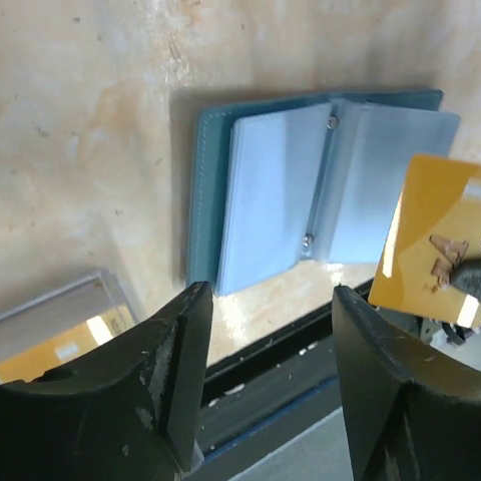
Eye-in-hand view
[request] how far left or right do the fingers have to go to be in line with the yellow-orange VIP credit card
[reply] 7.8 centimetres right
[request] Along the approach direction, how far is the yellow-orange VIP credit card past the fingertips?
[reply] 3.4 centimetres
